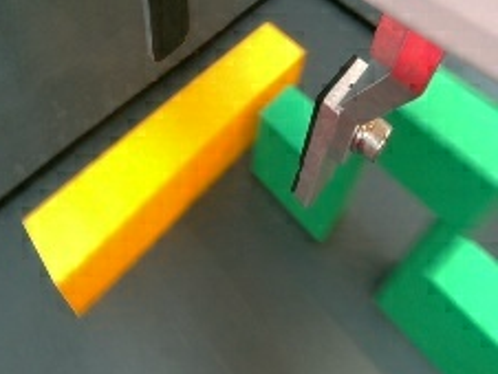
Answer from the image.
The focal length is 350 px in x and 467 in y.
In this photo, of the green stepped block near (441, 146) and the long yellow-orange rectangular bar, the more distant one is the long yellow-orange rectangular bar.
